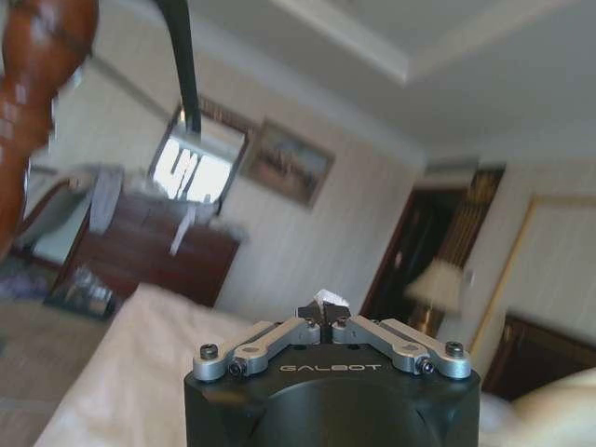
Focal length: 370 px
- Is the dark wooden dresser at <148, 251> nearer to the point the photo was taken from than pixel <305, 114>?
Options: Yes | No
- Yes
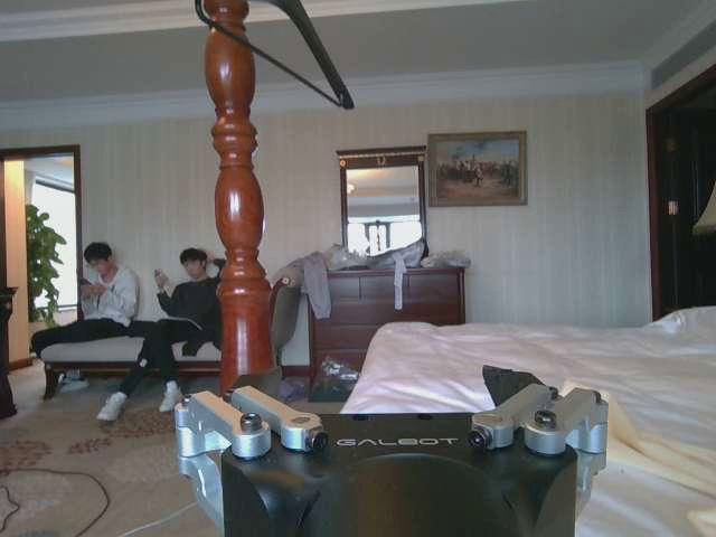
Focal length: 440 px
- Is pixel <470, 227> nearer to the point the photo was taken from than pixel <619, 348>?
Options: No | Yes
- No
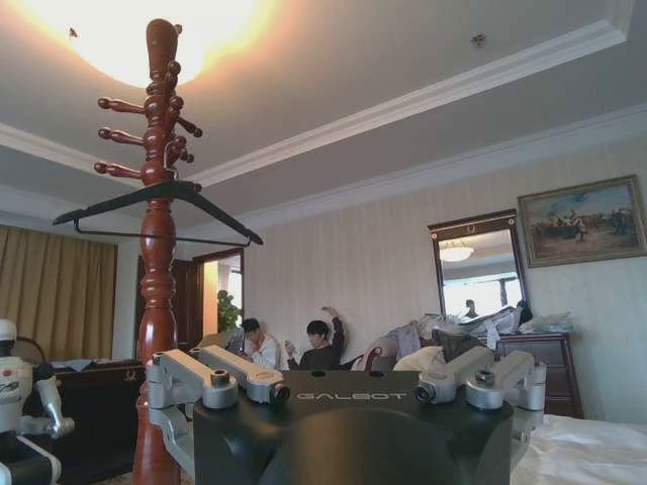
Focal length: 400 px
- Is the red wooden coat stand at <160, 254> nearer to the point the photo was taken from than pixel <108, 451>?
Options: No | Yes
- Yes
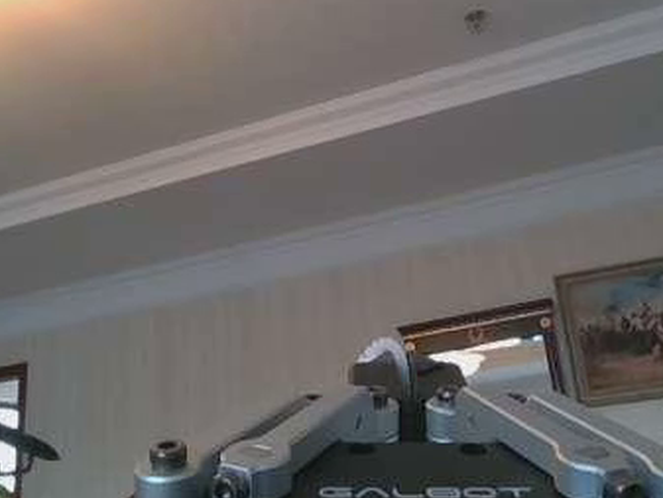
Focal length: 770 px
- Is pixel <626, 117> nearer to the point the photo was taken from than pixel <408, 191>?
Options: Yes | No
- Yes
